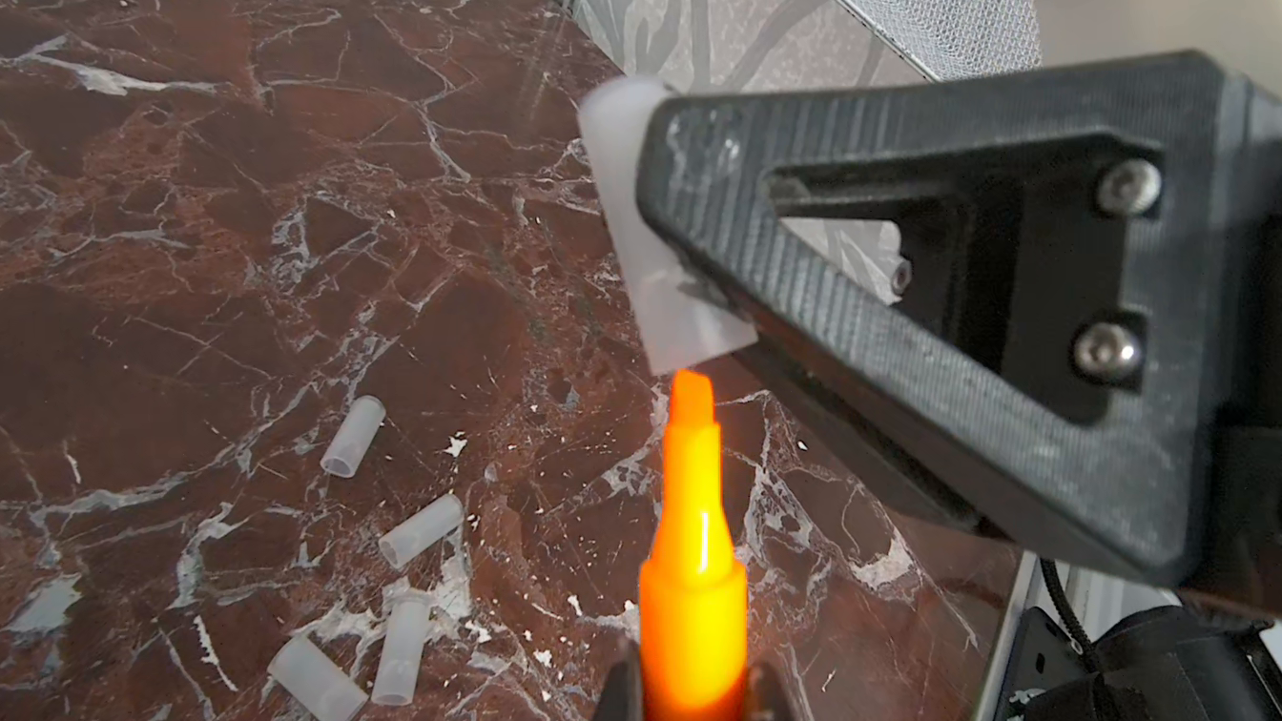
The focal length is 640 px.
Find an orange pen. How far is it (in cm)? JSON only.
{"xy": [691, 589], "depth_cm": 8.0}
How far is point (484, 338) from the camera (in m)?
0.39
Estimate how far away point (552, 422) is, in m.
0.38
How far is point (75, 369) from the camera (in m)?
0.28
